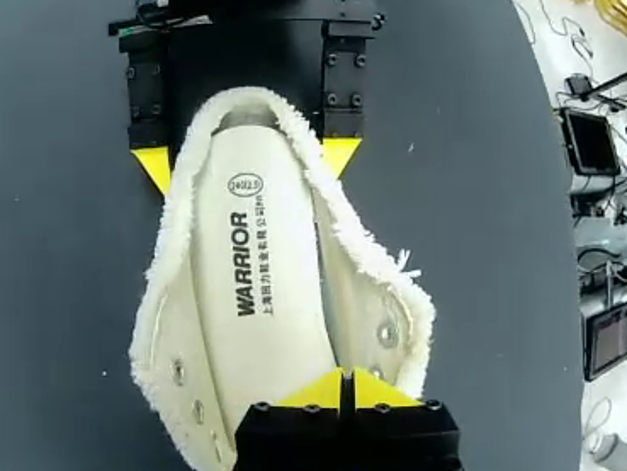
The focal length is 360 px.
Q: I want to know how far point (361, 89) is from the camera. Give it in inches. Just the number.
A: 6.6
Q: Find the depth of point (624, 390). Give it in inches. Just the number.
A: 45.5
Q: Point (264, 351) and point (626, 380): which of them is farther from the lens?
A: point (626, 380)
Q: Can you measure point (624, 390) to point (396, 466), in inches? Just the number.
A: 78.7
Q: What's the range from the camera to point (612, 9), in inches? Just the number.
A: 52.1
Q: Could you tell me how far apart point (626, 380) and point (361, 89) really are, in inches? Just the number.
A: 77.8
